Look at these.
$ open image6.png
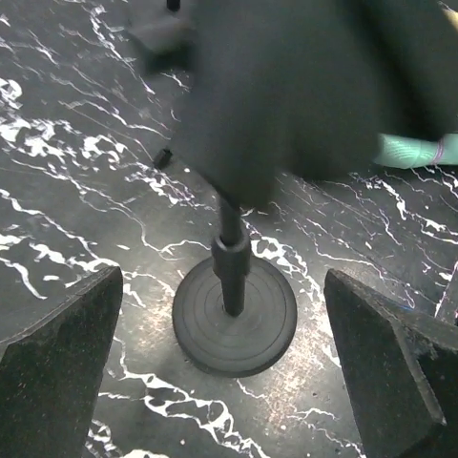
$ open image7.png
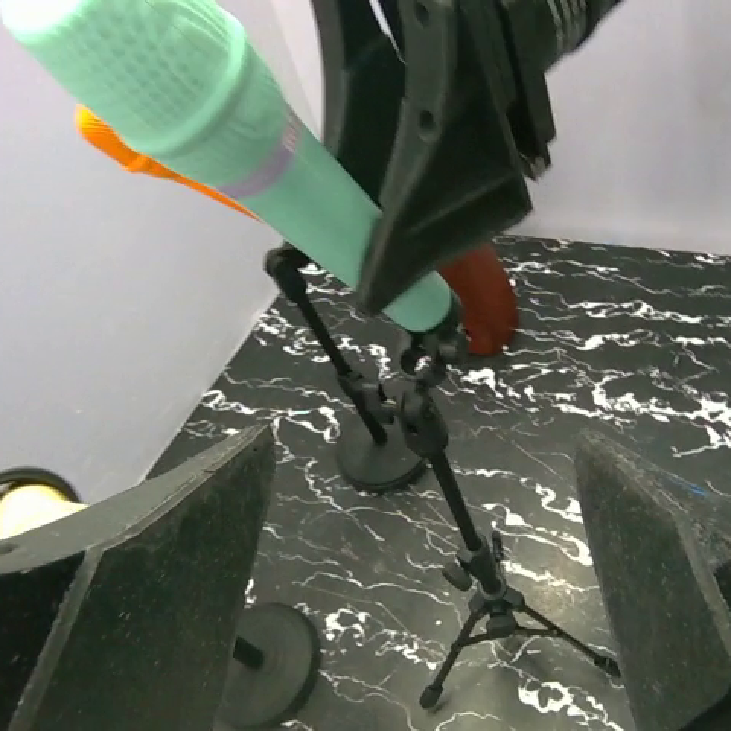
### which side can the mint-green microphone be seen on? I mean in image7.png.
Left

